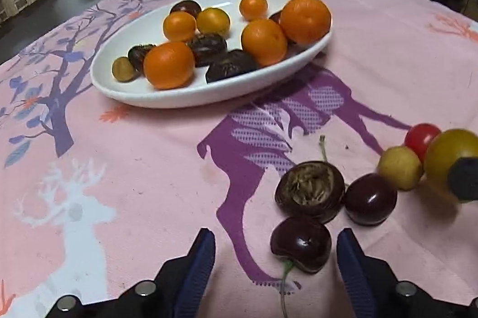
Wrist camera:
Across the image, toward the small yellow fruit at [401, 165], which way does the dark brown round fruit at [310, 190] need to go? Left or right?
right
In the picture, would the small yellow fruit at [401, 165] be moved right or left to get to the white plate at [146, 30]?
left
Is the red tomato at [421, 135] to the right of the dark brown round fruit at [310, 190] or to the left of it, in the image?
right
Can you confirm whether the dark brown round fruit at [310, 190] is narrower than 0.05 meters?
yes
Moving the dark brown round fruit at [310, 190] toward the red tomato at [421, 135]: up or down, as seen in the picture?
up
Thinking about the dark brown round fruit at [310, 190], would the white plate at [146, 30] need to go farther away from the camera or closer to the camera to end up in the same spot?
closer
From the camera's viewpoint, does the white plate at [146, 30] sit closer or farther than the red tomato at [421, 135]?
farther
